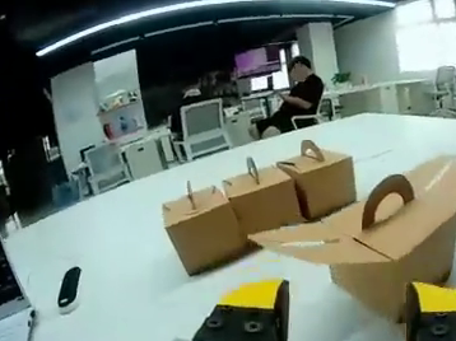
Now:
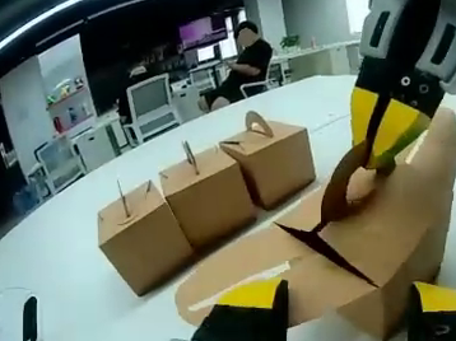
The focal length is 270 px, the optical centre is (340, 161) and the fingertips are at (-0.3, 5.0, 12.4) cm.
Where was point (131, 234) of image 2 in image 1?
[195, 223]
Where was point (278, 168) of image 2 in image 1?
[325, 188]
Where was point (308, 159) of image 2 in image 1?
[351, 184]
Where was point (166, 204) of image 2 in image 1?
[228, 203]
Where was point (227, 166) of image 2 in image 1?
[283, 180]
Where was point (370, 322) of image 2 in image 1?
[383, 304]
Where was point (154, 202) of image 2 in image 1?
[218, 201]
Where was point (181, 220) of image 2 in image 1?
[239, 218]
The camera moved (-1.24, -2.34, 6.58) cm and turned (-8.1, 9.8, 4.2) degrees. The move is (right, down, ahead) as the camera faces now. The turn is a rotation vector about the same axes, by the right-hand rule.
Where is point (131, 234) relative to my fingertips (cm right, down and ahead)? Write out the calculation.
Match in image 1: (195, 223)
Lens distortion: too large to triangulate
Depth ≈ 20.9 cm
Right of the camera ≈ -21.6 cm
Down from the camera ≈ 7.5 cm
Offset = (right, down, depth) − fingertips = (-21.6, 7.5, 20.9) − (-0.3, 5.0, 12.4) = (-21.3, 2.5, 8.5) cm
If I closed now, would that point be between the fingertips? no
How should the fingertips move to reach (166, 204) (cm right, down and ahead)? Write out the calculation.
Match in image 1: (228, 203)
Lens distortion: too large to triangulate
Depth ≈ 23.9 cm
Right of the camera ≈ -18.5 cm
Down from the camera ≈ 4.5 cm
Offset = (right, down, depth) − fingertips = (-18.5, 4.5, 23.9) − (-0.3, 5.0, 12.4) = (-18.2, -0.5, 11.5) cm
If I closed now, would that point be between the fingertips? no
